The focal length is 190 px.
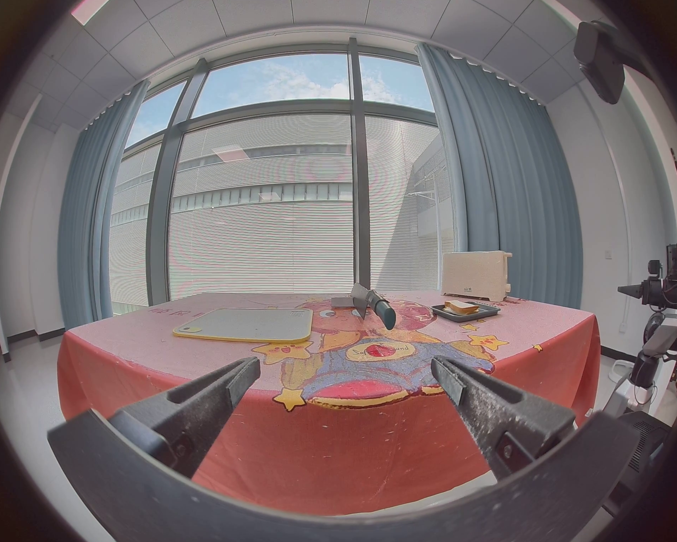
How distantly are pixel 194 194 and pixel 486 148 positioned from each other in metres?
2.057

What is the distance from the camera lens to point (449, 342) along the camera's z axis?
25.5 centimetres

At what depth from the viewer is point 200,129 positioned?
103.3 cm

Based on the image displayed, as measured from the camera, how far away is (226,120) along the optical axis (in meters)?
1.014

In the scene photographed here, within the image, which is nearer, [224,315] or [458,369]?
[458,369]

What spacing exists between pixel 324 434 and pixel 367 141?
1374 millimetres

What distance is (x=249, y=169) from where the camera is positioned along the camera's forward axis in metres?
1.071

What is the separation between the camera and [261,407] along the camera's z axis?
143 mm

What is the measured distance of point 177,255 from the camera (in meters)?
1.093

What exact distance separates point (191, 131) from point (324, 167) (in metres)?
1.200

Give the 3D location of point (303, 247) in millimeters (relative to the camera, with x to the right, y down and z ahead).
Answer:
(-213, -142, 1112)

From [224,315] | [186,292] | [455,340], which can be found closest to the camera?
[455,340]

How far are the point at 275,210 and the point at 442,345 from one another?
1119 millimetres

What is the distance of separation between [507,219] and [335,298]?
1278 millimetres

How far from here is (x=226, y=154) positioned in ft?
3.477

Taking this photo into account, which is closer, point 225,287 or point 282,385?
point 282,385

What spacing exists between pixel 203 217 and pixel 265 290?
0.677 m

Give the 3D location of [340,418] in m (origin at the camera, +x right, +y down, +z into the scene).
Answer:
(0.002, 0.137, 0.146)

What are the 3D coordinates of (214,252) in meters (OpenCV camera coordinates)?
(-0.823, -0.120, 1.097)

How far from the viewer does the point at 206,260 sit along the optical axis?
3.605ft

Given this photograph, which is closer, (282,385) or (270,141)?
(282,385)

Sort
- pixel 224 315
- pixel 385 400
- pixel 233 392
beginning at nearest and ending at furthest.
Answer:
pixel 233 392 → pixel 385 400 → pixel 224 315

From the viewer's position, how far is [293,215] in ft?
3.606
